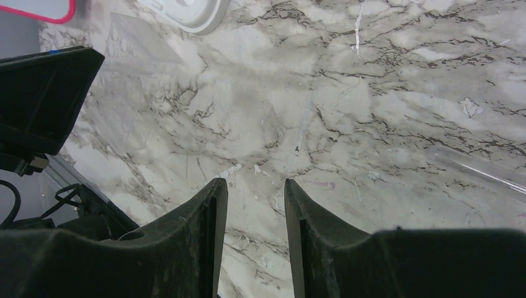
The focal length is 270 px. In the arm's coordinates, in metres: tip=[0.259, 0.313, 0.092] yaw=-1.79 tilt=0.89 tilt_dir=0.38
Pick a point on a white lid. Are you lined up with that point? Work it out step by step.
White lid: pixel (196, 15)
Where the gripper would land if lowered straight down: (314, 160)
Error right in the picture ≈ -0.100 m
Error up in the picture ≈ 0.119 m
Picture right, in the arm's axes = (cos(yaw), sin(yaw)) = (cos(-1.79), sin(-1.79)) = (-0.217, -0.976)
Picture up, in the arm's axes = (-sin(yaw), cos(yaw)) = (0.976, -0.217)
Move = error right * picture right + error up * picture up = -0.100 * (-0.217, -0.976) + 0.119 * (0.976, -0.217) = (0.138, 0.072) m
Goal = tip + move = (0.259, 0.313) + (0.138, 0.072) = (0.397, 0.385) m
Distance to move = sqrt(0.138^2 + 0.072^2) = 0.156 m
Lined up (within 0.02 m)? 0.156 >= 0.02, so no
